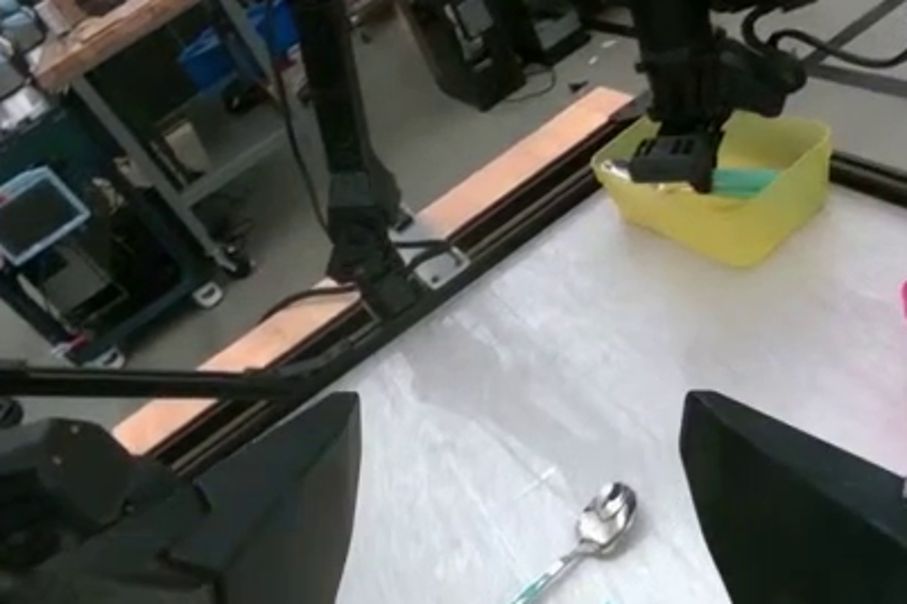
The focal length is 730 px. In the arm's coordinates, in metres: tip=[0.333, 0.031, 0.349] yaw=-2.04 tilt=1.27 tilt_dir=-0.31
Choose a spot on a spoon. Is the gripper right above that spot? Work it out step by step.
Spoon: pixel (609, 516)
Where the gripper would land: below the picture
Gap right in the picture ≈ -0.071 m
Gap up in the picture ≈ 0.204 m
Picture right, in the arm's axes = (cos(yaw), sin(yaw)) = (cos(-2.04), sin(-2.04)) = (-0.452, -0.892)
Picture up, in the arm's axes = (-sin(yaw), cos(yaw)) = (0.892, -0.452)
Move = gap right × picture right + gap up × picture up = -0.071 × (-0.452, -0.892) + 0.204 × (0.892, -0.452) = (0.214, -0.029) m
Goal = tip + move = (0.333, 0.031) + (0.214, -0.029) = (0.547, 0.002) m
Length of the move = √(0.214² + (-0.029)²) = 0.216 m
Lined up (within 0.02 m)? 0.216 ≥ 0.02, so no
